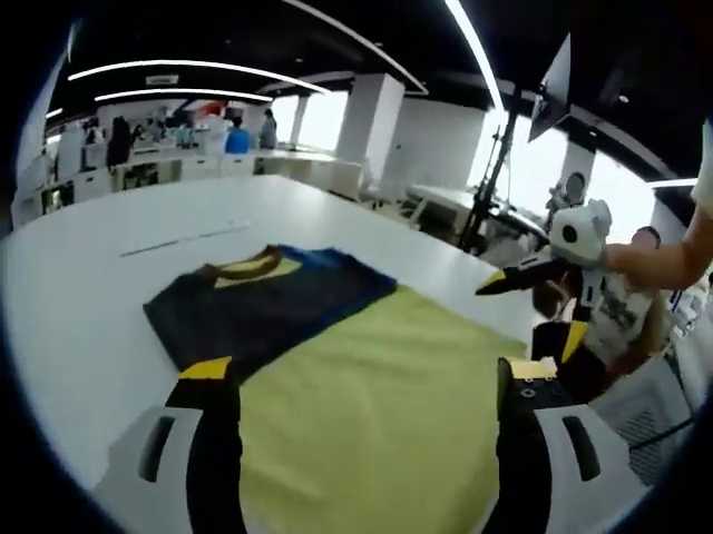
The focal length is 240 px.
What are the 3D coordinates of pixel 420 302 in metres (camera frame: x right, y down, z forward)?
(0.082, 0.059, 0.352)

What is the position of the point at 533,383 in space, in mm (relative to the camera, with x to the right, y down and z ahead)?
(67, 49, 69)

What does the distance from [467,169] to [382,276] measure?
4.316 meters

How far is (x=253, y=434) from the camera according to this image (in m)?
0.126

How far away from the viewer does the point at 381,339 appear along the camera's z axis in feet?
0.857

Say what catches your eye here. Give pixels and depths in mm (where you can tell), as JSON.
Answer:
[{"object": "tan collar", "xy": [251, 264], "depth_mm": 321}, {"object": "garment", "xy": [334, 367], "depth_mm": 211}, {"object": "white desk", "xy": [100, 278]}]

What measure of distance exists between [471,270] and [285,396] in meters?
0.480

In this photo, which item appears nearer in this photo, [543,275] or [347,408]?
[347,408]

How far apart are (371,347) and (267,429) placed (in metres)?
0.141

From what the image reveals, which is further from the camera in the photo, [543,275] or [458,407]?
[543,275]

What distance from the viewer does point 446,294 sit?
15.40 inches

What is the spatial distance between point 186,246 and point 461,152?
14.950 ft

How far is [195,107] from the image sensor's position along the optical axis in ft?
11.906

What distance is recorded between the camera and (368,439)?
148 mm

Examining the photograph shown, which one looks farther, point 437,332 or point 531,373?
point 437,332

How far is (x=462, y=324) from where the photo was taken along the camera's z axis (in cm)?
32.1

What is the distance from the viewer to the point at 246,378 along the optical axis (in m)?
0.169

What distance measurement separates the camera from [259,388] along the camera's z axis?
16.5 centimetres
